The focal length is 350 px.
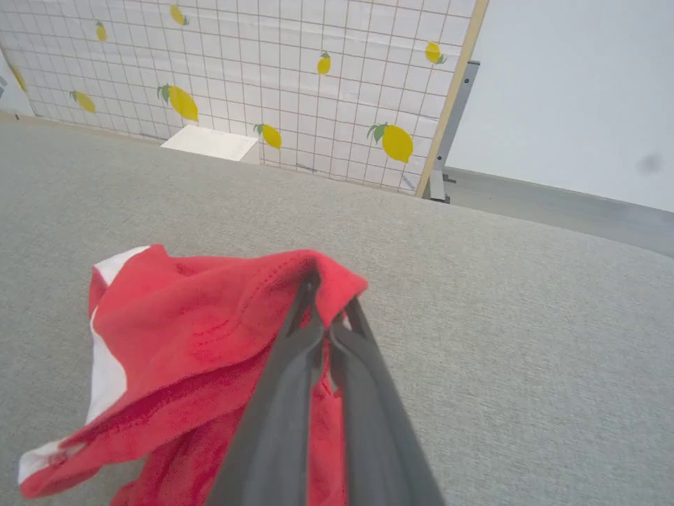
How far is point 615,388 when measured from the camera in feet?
0.880

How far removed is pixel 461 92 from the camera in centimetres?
88.0

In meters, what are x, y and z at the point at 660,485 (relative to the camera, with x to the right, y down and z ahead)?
(0.206, 0.147, 0.222)

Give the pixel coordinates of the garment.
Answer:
(194, 338)

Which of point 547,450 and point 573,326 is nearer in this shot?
point 547,450

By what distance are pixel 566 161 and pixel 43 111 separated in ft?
5.210

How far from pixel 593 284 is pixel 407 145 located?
604 mm

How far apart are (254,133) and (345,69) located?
303 millimetres

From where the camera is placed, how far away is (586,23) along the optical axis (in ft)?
2.467

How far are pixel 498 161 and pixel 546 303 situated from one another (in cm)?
79.3

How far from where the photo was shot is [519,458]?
221mm

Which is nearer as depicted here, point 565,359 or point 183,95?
point 565,359

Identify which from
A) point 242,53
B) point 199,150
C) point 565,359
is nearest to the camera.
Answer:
point 565,359

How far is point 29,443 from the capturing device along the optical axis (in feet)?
0.629

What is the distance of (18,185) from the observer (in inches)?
13.93

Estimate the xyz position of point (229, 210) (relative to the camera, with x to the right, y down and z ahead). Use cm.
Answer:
(-11.3, -4.5, 36.0)

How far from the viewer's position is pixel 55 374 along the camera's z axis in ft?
0.719

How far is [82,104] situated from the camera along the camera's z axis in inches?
38.90
